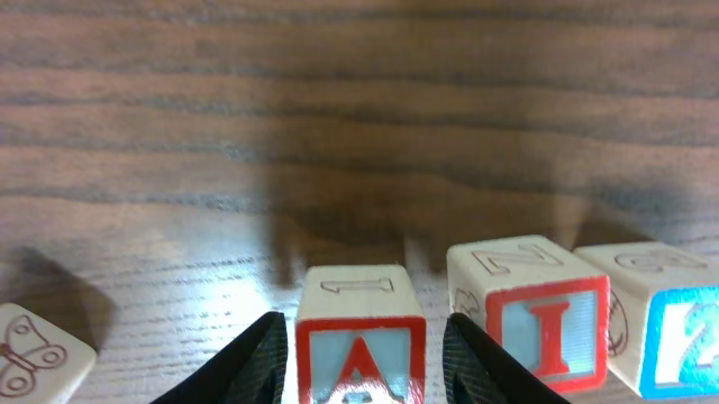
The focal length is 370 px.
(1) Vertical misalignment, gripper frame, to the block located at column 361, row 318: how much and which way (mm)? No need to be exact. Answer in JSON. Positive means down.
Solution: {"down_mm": -13}
